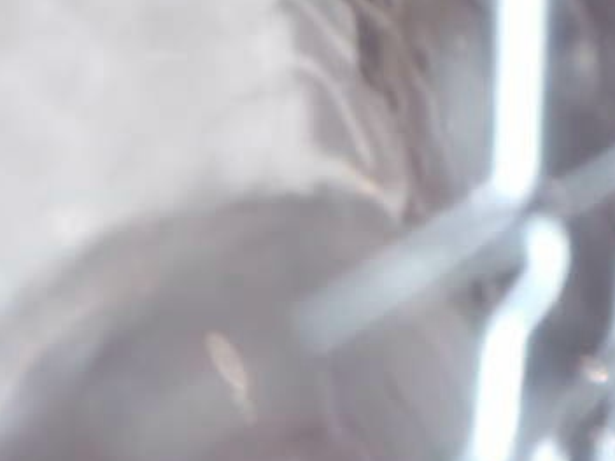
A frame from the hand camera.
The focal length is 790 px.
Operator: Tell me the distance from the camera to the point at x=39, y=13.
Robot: Roughly 353 millimeters from the viewpoint.
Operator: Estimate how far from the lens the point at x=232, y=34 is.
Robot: It's roughly 416 millimeters from the lens.
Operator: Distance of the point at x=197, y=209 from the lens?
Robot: 391 millimeters, roughly.
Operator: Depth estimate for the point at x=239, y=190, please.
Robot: Close to 409 millimeters.
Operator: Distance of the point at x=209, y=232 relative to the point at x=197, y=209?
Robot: Looks like 13 millimeters.
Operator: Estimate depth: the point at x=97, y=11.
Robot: Roughly 368 millimeters from the viewpoint.
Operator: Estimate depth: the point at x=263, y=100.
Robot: It's roughly 425 millimeters from the lens.
